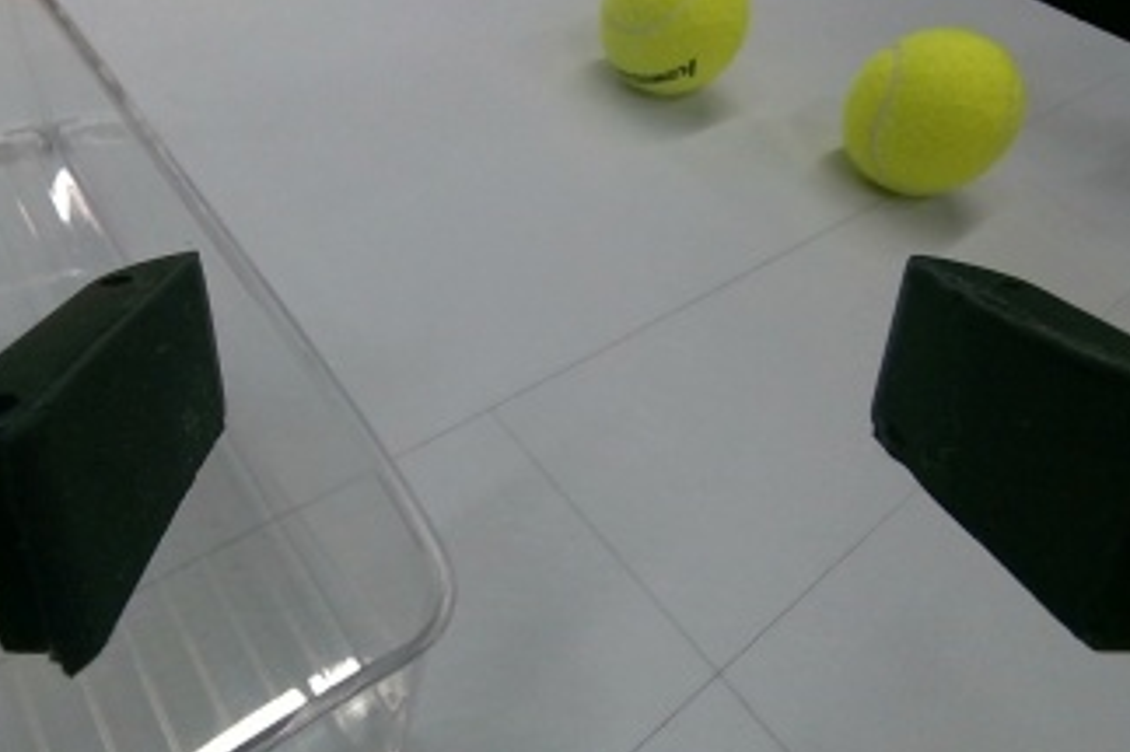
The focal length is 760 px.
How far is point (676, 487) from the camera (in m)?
0.214
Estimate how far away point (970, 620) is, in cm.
20.1
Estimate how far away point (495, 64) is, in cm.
35.6
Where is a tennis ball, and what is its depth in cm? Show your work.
Pixel: (935, 103)
Endpoints: (934, 29), (934, 194)
Size in the image = 194 - 29 = 165 px
Real size ≈ 6.4 cm
Distance = focal length · real size / size in the image = 760 · 6.4 / 165 = 29.5 cm
